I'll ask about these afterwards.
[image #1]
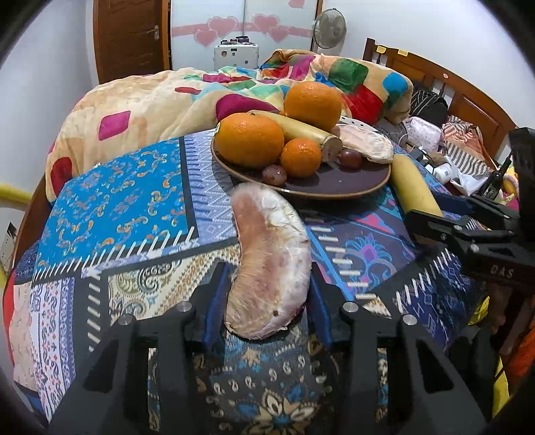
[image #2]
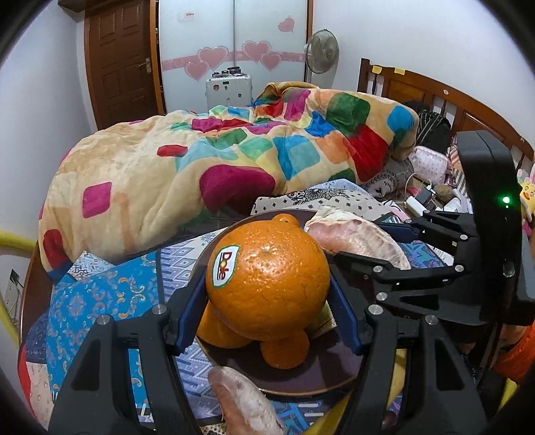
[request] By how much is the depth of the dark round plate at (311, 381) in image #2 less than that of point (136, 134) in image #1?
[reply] 25.0 cm
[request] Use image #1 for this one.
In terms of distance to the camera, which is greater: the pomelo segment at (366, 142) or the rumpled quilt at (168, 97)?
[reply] the rumpled quilt
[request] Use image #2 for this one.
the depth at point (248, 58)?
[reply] 149.8 cm
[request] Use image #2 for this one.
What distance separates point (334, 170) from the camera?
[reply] 48.4 cm
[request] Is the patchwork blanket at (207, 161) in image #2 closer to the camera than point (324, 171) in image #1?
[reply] no
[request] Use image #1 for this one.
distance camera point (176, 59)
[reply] 132.7 cm
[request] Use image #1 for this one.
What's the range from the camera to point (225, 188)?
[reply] 18.1 cm
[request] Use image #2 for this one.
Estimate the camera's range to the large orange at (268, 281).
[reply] 8.1 cm
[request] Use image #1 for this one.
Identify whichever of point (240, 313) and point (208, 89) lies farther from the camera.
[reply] point (208, 89)
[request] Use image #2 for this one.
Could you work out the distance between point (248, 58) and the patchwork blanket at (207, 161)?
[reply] 175.5 cm
